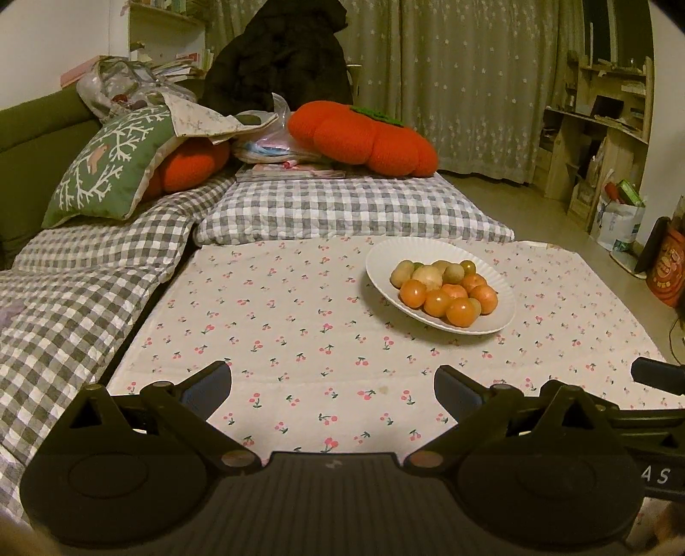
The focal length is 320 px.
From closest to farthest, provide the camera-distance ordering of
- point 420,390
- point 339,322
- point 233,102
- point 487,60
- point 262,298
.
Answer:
point 420,390, point 339,322, point 262,298, point 233,102, point 487,60

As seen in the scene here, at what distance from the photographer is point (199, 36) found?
1554 millimetres

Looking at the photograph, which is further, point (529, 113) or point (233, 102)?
point (529, 113)

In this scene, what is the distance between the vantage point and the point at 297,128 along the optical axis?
0.623 m

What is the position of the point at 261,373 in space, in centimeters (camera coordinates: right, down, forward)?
(-7.5, 8.4, 32.5)

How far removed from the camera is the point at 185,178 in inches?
24.22

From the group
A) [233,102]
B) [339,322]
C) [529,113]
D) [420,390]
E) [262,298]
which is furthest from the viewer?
[529,113]

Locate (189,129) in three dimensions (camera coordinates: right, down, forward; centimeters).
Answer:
(-30.3, -34.7, 56.2)

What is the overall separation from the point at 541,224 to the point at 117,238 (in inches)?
76.66

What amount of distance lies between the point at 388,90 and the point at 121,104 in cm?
166.0

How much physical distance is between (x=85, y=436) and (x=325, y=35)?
59.71 inches

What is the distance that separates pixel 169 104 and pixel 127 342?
525 millimetres

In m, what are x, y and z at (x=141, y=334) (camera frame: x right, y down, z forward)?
(-0.254, 0.055, 0.369)

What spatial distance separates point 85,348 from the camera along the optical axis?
290 millimetres

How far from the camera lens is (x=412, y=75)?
5.441 ft

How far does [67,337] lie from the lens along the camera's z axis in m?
0.282

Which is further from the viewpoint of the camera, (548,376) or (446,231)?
(446,231)

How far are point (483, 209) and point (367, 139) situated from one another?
1363mm

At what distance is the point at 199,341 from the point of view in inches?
14.24

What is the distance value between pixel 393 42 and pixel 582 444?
221.4 centimetres

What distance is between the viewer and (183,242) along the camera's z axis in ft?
1.564

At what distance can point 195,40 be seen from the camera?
1.561 m

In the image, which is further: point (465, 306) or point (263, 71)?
point (263, 71)
